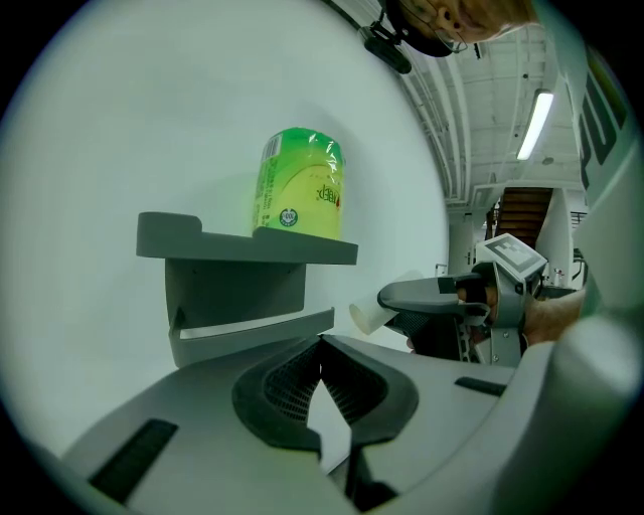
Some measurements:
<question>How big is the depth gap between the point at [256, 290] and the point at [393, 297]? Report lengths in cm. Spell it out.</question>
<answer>Three centimetres.</answer>
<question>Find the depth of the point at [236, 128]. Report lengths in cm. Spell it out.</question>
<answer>Thirteen centimetres.</answer>
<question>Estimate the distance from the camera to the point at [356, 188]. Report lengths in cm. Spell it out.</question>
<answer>Thirty centimetres.</answer>
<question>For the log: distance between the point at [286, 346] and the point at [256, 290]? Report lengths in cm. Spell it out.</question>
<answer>Ten centimetres.</answer>
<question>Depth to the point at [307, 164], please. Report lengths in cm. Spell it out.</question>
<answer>Eleven centimetres.</answer>
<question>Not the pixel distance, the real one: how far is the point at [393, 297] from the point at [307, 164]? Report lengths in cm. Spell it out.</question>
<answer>Fourteen centimetres.</answer>
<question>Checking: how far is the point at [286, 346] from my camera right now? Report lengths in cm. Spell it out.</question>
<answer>Eight centimetres.</answer>
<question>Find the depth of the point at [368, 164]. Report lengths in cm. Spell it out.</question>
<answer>Thirty-three centimetres.</answer>
